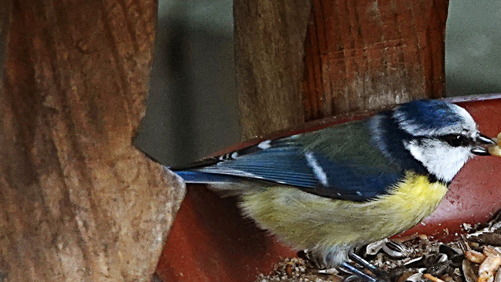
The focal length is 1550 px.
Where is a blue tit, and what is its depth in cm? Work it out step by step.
Location: (350, 176)
Endpoints: (187, 181), (492, 143)
Apparent span = √((492 - 187)² + (181 - 143)²) = 307 px
Physical span ≈ 11.0 cm
Depth = focal length × physical span / apparent span = 1550 × 11.0 / 307 = 55.5 cm
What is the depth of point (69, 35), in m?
0.395
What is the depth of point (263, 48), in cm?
60.5
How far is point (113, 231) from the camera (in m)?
0.410
